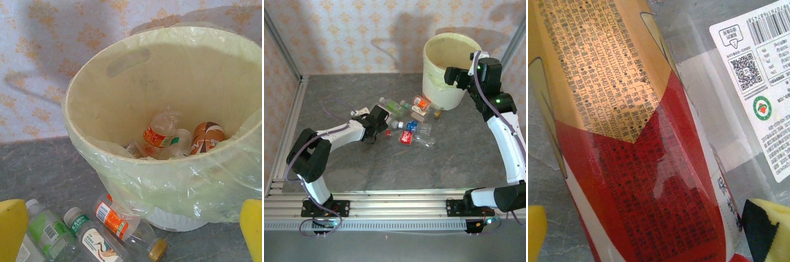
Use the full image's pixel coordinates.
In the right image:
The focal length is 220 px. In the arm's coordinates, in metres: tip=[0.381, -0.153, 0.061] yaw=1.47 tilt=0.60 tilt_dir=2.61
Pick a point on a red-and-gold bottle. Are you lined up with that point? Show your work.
Red-and-gold bottle: pixel (626, 136)
Going straight down, the gripper lands at: (643, 210)
Error right in the image: about -0.009 m
Error up in the image: about 0.031 m
Image right, in the arm's axes = (cos(yaw), sin(yaw)) = (cos(1.47), sin(1.47)) = (0.101, 0.995)
Image up, in the arm's axes = (-sin(yaw), cos(yaw)) = (-0.995, 0.101)
Move = error right * image right + error up * image up = -0.009 * (0.101, 0.995) + 0.031 * (-0.995, 0.101) = (-0.032, -0.006) m
New position = tip + move = (0.381, -0.153) + (-0.032, -0.006) = (0.349, -0.159) m
Distance to move = sqrt((-0.032)^2 + (-0.006)^2) = 0.033 m
Lined up (within 0.02 m)? 0.033 >= 0.02, so no
